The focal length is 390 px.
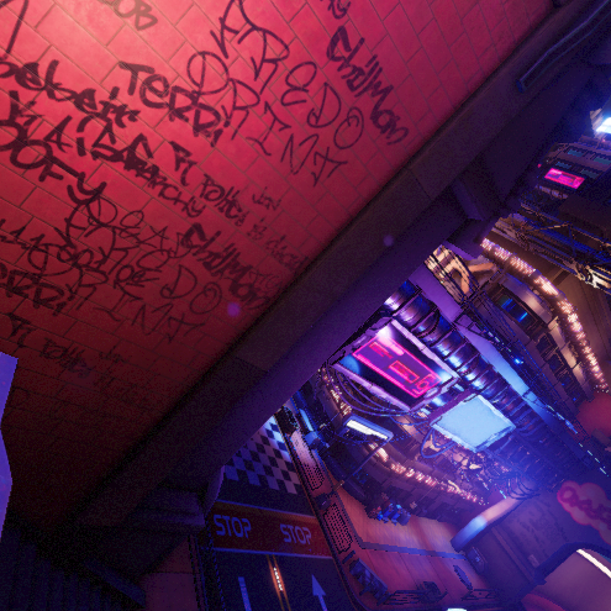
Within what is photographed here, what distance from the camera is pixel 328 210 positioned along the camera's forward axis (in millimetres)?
9140

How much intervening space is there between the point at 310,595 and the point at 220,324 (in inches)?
764

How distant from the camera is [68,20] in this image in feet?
18.5

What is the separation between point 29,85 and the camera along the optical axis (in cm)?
591

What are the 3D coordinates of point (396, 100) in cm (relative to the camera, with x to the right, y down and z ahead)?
(201, -452, 821)

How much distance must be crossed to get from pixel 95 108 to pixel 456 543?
48.2 m

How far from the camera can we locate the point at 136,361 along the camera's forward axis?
9485 mm

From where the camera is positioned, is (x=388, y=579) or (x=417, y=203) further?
(x=388, y=579)

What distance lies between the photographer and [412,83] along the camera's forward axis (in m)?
8.12

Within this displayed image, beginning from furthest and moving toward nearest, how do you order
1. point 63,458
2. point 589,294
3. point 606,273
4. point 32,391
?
point 589,294
point 606,273
point 63,458
point 32,391

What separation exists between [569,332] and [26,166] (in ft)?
126

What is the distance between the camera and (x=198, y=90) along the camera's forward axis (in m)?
6.75

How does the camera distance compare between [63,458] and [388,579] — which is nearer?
[63,458]

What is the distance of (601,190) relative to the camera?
53.4 m

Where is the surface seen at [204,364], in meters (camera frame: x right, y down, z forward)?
(-2.54, 1.45, 10.33)

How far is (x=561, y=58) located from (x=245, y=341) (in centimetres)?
1038

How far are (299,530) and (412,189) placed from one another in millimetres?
23396

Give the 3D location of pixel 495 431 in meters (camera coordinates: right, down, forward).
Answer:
(11.80, 7.66, 24.73)

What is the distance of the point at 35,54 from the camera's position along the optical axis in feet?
18.8

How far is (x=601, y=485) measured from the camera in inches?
1534

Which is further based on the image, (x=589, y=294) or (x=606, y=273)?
(x=589, y=294)

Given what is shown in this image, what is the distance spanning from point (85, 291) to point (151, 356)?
7.23 ft

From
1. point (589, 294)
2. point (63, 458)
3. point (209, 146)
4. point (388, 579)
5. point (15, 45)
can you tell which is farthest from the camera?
point (589, 294)
